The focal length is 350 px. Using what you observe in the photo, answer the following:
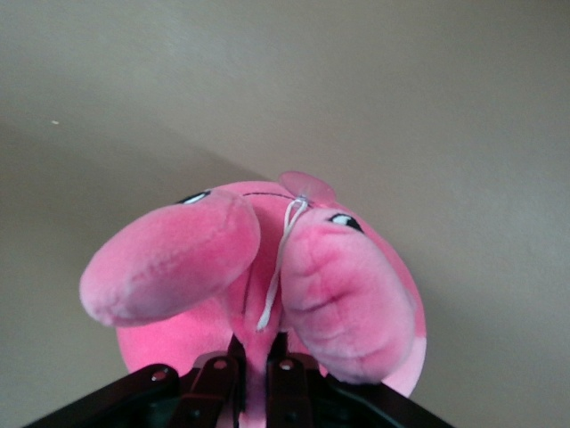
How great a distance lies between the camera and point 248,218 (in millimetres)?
127

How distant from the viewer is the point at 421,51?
0.246 metres

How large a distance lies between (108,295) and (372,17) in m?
0.245

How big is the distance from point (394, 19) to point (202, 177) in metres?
0.181

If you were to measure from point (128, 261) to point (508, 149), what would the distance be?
0.271 metres

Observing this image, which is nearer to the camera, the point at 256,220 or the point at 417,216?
the point at 256,220

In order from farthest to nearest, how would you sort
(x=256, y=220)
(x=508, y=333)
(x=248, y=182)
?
(x=508, y=333) > (x=248, y=182) > (x=256, y=220)

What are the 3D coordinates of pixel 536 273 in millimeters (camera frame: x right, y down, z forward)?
(199, 46, 273)

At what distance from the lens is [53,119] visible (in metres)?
0.260

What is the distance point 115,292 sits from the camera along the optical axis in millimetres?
101

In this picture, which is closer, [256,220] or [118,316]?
[118,316]

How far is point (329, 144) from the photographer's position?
0.851 feet

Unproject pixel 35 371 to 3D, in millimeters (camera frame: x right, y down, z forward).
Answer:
(-218, 135, 295)

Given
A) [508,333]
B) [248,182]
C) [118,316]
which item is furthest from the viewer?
[508,333]

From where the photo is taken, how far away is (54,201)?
270 mm

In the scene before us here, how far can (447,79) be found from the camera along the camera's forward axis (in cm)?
24.9

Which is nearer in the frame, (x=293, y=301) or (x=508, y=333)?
(x=293, y=301)

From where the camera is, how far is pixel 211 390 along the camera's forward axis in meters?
0.105

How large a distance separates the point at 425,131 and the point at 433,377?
0.204m

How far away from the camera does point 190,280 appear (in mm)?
109

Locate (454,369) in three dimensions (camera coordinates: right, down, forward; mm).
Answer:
(141, 130, 288)

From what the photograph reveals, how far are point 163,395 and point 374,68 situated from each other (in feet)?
0.786

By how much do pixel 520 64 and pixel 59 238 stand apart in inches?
14.79
